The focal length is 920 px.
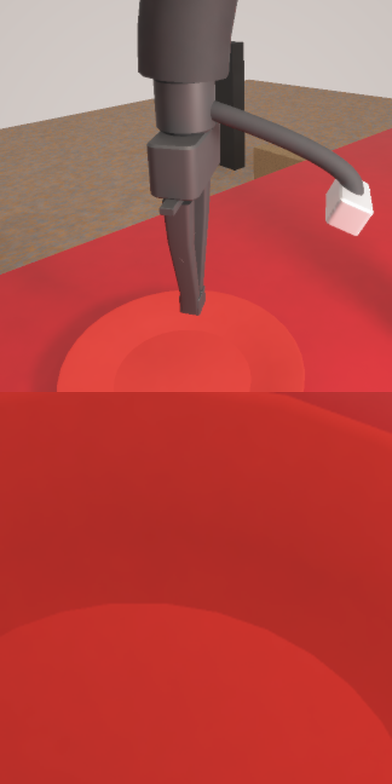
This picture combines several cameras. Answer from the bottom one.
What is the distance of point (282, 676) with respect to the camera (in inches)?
8.75

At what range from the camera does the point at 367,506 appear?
19.4 cm

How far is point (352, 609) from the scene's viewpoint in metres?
0.211

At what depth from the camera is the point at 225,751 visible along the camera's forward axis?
229mm

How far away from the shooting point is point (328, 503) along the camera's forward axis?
19.6 cm

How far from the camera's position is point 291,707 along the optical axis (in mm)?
225

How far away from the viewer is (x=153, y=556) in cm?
21.0
